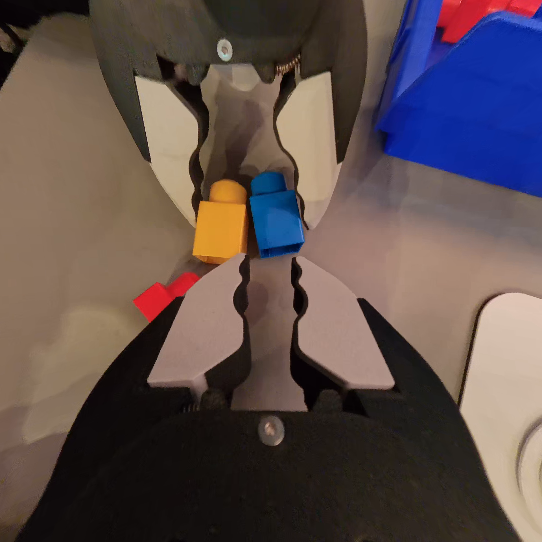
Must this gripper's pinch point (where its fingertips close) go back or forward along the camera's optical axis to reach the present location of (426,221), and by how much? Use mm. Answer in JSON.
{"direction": "forward", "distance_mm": 38}

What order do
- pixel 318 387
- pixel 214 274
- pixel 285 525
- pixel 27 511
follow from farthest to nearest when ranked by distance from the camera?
pixel 27 511, pixel 214 274, pixel 318 387, pixel 285 525

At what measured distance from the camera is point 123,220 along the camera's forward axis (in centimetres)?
18.3

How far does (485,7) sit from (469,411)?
304 millimetres

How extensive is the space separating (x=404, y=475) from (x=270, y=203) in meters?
0.14

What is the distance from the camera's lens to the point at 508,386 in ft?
0.54

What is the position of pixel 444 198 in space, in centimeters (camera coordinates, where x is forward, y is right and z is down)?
(18.6, 14.2, -5.9)

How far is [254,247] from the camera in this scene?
0.18 meters

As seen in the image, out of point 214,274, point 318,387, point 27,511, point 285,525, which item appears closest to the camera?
point 285,525

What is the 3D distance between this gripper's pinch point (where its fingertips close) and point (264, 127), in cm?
12.5

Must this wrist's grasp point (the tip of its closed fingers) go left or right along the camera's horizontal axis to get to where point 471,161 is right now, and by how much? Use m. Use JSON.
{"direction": "right", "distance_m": 0.147}

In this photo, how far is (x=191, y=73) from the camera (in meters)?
0.09

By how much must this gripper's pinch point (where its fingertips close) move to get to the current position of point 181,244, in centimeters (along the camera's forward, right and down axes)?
(3.5, -7.2, -1.4)

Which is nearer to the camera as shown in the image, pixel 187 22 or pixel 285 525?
pixel 285 525

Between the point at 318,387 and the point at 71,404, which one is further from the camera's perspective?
the point at 71,404

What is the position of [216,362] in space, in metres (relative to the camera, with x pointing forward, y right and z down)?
(0.068, -0.016, 0.027)

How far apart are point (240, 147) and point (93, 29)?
0.374ft

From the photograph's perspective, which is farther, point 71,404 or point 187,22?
point 71,404

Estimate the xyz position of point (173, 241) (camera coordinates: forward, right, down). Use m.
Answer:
(0.181, -0.077, -0.024)

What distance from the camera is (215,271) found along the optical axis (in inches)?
4.32

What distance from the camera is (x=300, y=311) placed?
10.3 cm

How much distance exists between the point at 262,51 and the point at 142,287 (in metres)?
0.16

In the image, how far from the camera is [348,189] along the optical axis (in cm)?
18.7

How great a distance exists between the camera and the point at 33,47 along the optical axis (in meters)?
0.20

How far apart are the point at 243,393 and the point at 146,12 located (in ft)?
0.66

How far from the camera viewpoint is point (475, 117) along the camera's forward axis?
0.13 m

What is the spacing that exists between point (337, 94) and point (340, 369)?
10.9 centimetres
